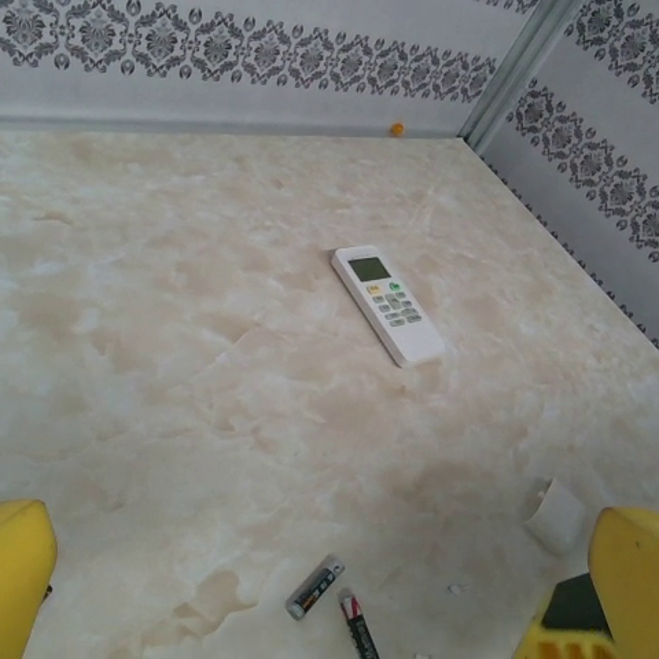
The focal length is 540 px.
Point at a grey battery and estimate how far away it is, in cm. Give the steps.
Pixel: (315, 586)
Edges: (290, 614), (338, 558)
Size in pixels = sqrt((338 - 290)**2 + (614 - 558)**2) = 74 px
Real size ~ 4.4 cm
Distance from the camera = focal length * real size / size in pixels = 540 * 4.4 / 74 = 32.1 cm
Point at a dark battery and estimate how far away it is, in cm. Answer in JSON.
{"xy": [359, 625], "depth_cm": 31.1}
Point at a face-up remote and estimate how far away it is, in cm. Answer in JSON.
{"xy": [389, 305], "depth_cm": 48.2}
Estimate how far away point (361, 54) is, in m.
0.65
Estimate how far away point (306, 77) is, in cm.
63.6
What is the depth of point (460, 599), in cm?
34.9
